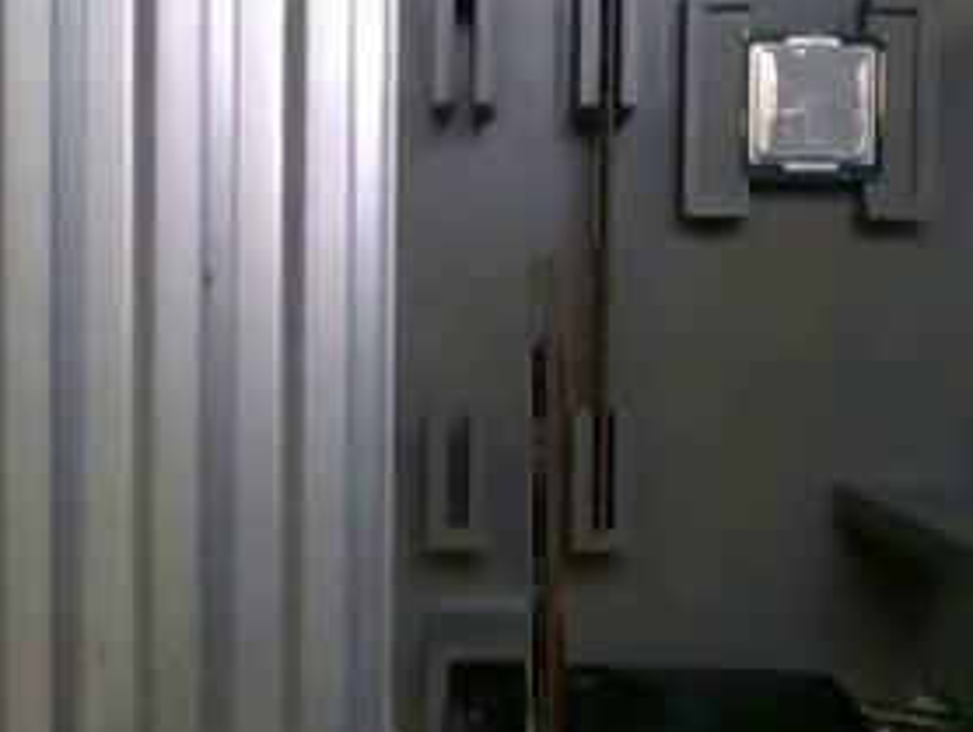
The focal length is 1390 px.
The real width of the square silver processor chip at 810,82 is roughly 3.4 cm.
